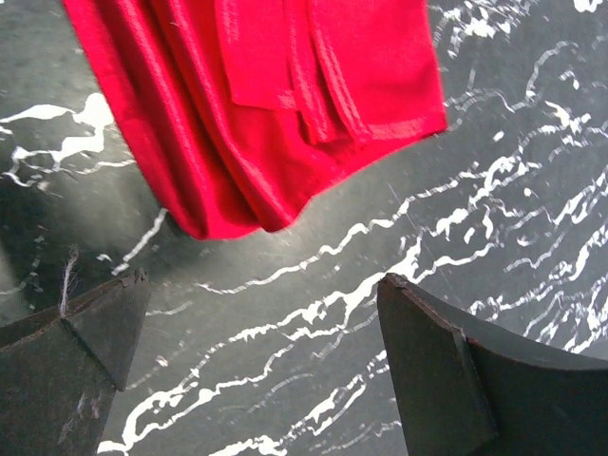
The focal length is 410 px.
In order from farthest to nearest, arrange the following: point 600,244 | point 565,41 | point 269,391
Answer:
point 600,244
point 565,41
point 269,391

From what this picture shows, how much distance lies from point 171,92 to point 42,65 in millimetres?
45

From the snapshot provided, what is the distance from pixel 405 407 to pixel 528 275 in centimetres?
26.8

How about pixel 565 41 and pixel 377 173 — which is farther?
pixel 565 41

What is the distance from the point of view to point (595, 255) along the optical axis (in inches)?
15.61

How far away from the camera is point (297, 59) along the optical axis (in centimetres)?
17.9

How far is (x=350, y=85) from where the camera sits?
19.1 cm

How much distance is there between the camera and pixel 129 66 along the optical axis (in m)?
0.151

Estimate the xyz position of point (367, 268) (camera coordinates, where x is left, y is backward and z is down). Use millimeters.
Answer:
(-37, -244, 24)

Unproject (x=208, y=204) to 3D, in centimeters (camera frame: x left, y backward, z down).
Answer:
(4.0, -16.9, -1.0)

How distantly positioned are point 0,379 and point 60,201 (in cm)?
10.0

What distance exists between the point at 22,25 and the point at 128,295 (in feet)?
0.329

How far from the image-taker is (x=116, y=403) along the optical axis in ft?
0.586

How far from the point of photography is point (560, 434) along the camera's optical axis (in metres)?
0.060

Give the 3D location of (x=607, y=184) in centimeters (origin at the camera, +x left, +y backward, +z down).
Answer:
(-27.2, -38.2, -3.9)

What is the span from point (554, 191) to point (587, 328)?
0.576ft

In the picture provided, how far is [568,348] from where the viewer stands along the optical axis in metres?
0.406

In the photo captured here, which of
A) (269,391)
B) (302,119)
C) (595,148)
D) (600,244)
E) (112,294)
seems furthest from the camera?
(600,244)

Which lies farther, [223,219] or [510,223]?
[510,223]

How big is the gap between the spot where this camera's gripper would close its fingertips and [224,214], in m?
0.041

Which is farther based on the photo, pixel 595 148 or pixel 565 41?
pixel 595 148

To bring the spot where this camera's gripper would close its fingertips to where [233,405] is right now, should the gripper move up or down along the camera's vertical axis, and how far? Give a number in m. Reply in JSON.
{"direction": "down", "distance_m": 0.074}

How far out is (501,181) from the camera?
29.7 centimetres

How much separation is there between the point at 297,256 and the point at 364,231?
0.045m

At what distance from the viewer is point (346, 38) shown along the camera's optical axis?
191mm

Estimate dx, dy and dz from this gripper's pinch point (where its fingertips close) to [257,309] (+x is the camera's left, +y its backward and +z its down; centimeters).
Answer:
(0.7, -6.1, 2.2)

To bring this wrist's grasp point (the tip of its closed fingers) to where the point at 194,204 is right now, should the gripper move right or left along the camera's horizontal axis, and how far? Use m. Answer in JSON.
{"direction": "left", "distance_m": 0.030}
